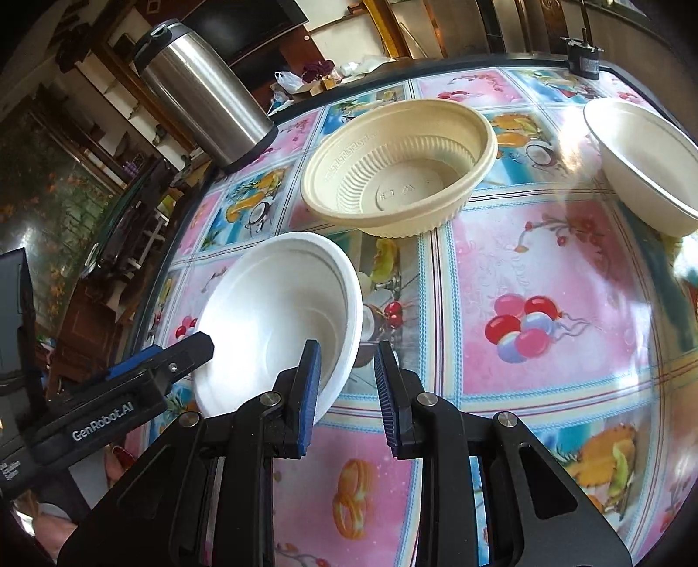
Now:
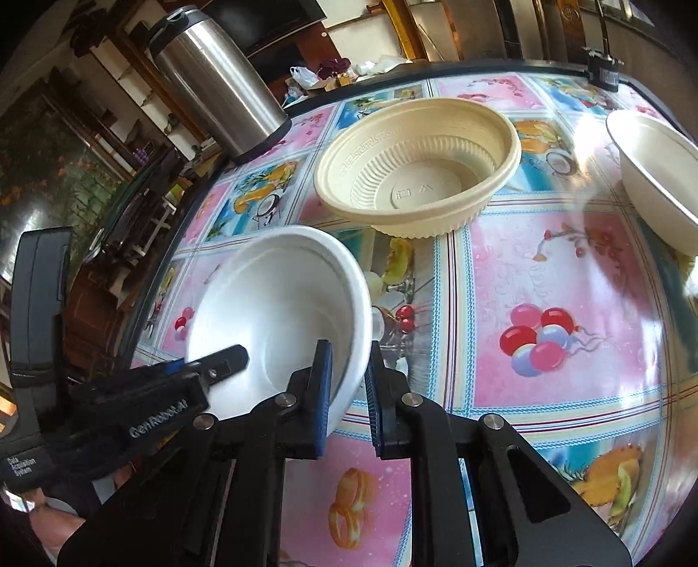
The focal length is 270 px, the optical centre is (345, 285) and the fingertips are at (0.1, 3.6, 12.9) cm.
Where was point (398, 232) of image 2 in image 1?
[384, 233]
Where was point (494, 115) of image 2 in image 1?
[471, 113]
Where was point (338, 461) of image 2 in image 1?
[338, 452]
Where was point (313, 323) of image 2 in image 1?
[310, 325]
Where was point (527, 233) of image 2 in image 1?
[508, 226]
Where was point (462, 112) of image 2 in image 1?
[441, 112]
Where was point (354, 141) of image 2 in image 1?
[338, 146]
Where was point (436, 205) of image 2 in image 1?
[418, 204]
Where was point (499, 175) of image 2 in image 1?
[477, 170]
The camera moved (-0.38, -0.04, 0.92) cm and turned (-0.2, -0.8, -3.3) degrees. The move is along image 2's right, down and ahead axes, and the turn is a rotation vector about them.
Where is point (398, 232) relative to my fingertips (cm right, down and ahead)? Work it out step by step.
Same point in image 1: (384, 233)
Lens distortion: small
Without the rotation = (384, 233) rotated by (0.2, 0.8, 3.3) degrees = (391, 234)
Disparity in x = 391 - 398 = -7 px, too small to triangulate
Depth ~ 15.5 cm
Right of the camera = (x - centre x) * depth / focal length = (398 - 345) * 15.5 / 270 = 3.0 cm
Down from the camera = (y - centre y) * depth / focal length = (232 - 285) * 15.5 / 270 = -3.0 cm
From the fingertips = (right, down, depth) - fingertips = (3.0, -3.0, 15.5) - (0.1, 3.6, 12.9) = (2.9, -6.6, 2.6) cm
If I closed now, would that point be between the fingertips? no
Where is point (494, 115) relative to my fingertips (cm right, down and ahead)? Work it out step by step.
Same point in image 1: (471, 113)
Lens distortion: too large to triangulate
Depth ~ 13.7 cm
Right of the camera ~ 10.3 cm
Down from the camera ~ -11.7 cm
From the fingertips = (right, down, depth) - fingertips = (10.3, -11.7, 13.7) - (0.1, 3.6, 12.9) = (10.2, -15.3, 0.8) cm
If I closed now, would that point be between the fingertips? no
